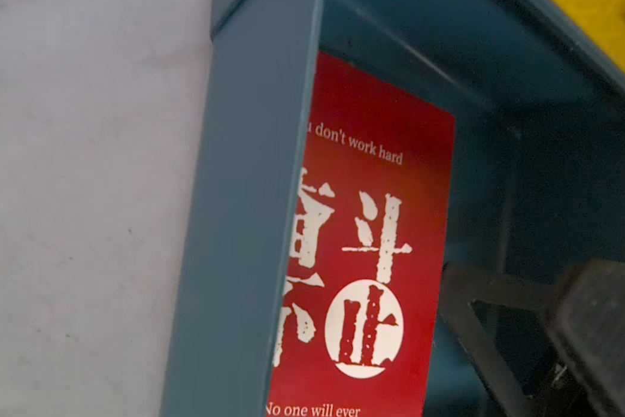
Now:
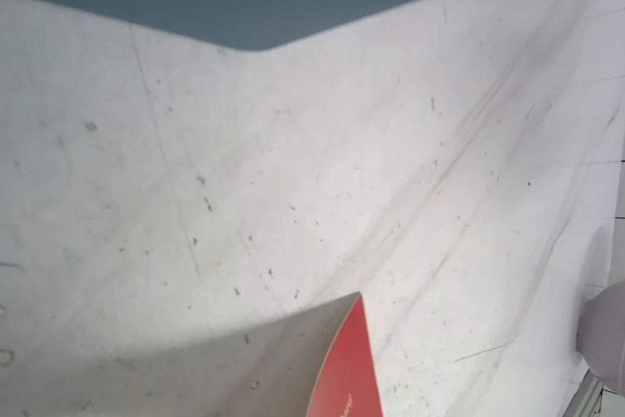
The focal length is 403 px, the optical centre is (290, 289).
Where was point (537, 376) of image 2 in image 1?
out of view
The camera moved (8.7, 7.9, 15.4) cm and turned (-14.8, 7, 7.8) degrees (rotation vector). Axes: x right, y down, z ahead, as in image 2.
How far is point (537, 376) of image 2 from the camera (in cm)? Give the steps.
Same point in image 1: out of view, so can't triangulate
Estimated depth ≈ 32.4 cm
